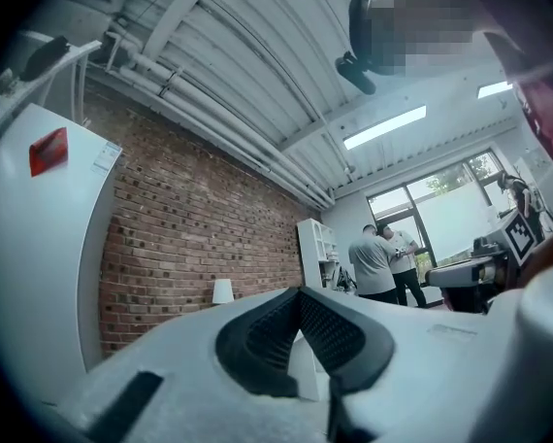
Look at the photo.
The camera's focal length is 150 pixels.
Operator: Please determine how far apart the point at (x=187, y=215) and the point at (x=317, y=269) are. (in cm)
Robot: Around 165.5 cm
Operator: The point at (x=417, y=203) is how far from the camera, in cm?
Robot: Around 230.0 cm
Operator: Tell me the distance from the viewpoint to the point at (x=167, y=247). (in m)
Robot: Around 0.946 m
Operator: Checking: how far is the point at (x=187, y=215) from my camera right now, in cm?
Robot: Around 113.8 cm
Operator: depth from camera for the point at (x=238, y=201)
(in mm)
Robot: Around 1618 mm
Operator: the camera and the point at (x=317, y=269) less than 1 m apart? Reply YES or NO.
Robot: NO
